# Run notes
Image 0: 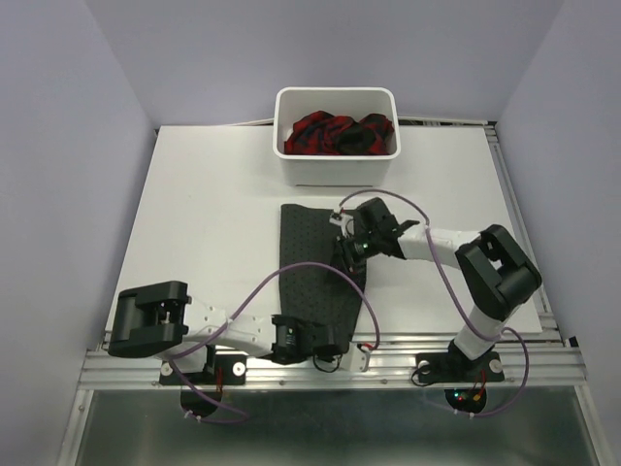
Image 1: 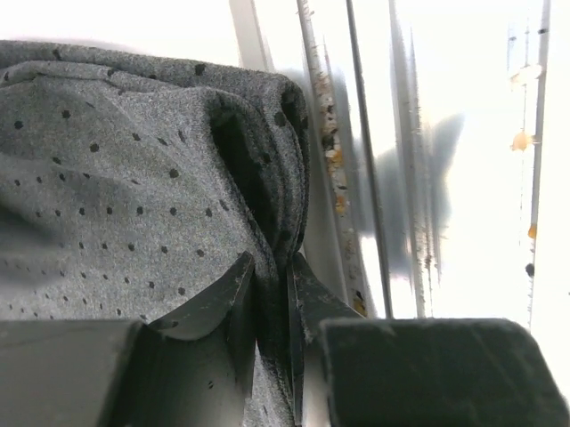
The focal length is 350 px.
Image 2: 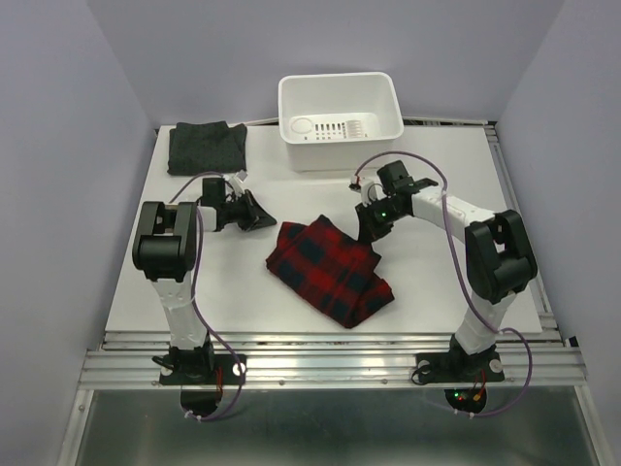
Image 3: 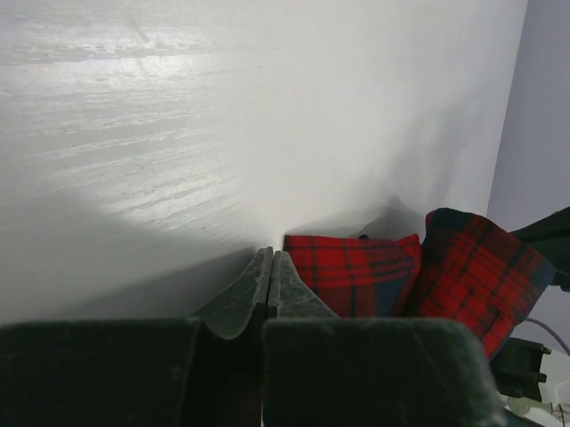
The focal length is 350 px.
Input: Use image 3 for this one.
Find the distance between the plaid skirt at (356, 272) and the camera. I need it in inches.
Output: 7.1 inches.
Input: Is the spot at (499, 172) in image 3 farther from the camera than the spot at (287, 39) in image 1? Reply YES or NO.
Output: YES.
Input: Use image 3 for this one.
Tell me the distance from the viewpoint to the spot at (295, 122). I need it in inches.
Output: 5.6 inches.
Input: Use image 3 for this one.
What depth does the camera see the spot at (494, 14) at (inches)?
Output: 16.7 inches.
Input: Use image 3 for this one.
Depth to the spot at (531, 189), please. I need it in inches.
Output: 28.5 inches.
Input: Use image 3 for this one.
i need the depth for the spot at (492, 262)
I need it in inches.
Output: 8.5 inches.
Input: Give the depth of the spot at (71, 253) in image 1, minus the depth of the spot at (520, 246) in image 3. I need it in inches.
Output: -1.2 inches.
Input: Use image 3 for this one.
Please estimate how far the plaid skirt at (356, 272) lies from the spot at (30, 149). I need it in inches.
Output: 5.9 inches.
